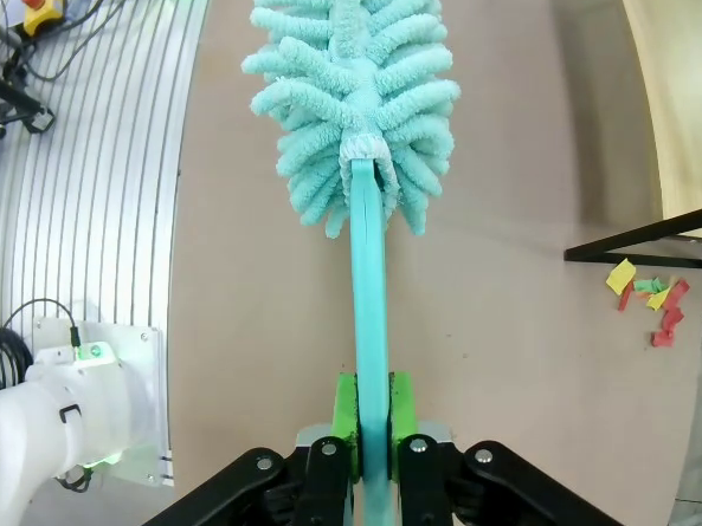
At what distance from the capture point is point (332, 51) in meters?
0.113

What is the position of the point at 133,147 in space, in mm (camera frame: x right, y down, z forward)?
(-328, -177, 571)

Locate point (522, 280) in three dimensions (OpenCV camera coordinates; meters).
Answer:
(0.165, 0.016, 0.388)

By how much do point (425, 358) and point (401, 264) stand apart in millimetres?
91

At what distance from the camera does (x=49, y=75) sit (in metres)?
0.592

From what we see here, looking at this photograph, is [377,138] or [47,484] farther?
[47,484]

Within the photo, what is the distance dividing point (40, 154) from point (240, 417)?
576 millimetres

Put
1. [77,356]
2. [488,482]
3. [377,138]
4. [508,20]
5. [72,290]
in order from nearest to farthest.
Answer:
[488,482] → [377,138] → [508,20] → [77,356] → [72,290]

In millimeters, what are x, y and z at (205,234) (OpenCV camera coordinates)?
(-145, -29, 407)

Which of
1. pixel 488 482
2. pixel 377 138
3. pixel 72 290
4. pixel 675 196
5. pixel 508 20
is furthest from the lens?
pixel 72 290

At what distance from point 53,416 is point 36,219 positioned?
0.381 metres

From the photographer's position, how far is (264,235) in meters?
0.404

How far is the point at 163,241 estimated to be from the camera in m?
0.555

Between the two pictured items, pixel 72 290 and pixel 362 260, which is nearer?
pixel 362 260

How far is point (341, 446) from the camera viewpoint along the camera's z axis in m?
0.102

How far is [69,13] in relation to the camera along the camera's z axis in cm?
58.9

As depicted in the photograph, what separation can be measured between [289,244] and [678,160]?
13.39 inches

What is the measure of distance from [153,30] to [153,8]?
0.051m

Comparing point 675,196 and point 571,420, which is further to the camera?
point 571,420

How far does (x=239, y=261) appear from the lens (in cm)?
40.3

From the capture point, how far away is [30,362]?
1.786 ft

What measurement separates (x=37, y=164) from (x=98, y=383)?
408 mm

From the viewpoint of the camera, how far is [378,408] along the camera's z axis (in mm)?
118
